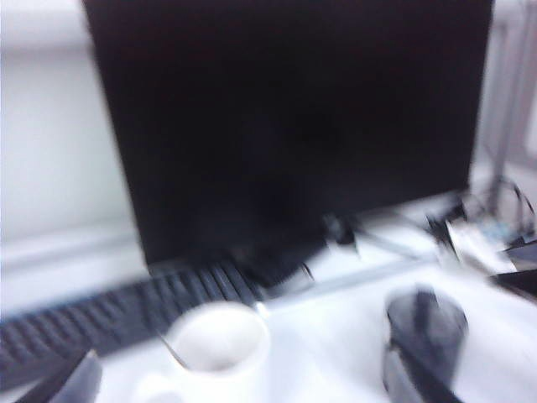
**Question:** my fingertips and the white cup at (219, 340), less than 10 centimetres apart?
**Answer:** No.

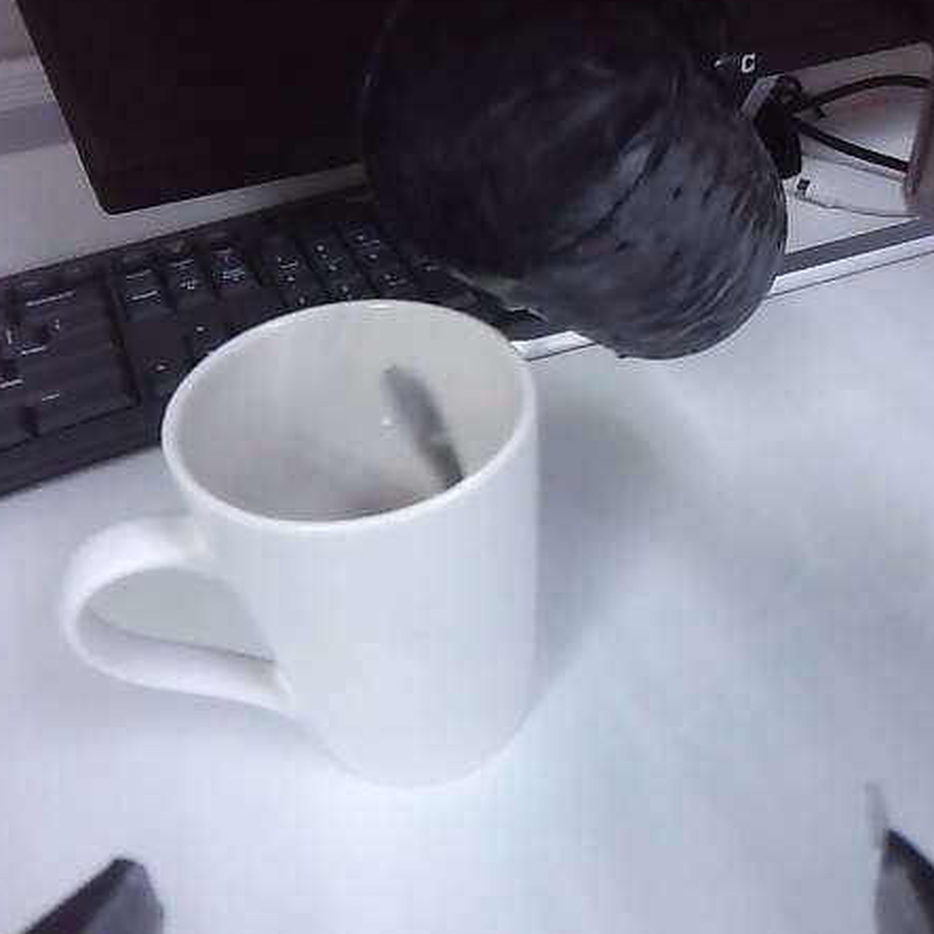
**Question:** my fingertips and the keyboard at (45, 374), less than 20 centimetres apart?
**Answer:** No.

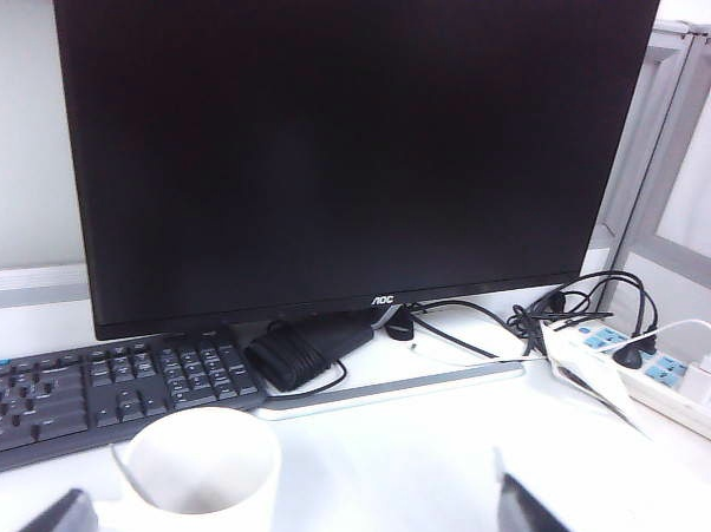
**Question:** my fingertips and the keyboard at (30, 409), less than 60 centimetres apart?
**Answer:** Yes.

